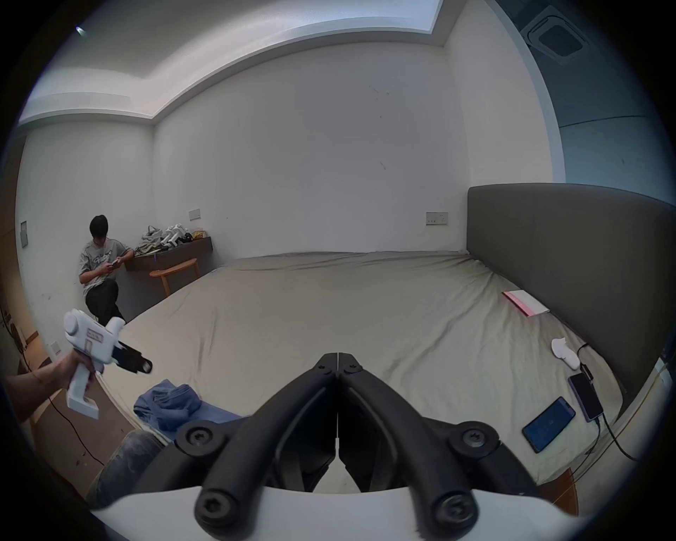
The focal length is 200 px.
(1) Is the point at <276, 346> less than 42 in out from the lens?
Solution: yes
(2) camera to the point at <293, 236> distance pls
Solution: 60.4 in
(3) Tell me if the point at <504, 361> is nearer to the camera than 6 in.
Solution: no
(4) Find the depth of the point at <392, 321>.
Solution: 25.1 in
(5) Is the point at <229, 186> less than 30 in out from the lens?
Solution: no
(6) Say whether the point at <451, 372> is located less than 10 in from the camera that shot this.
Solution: no
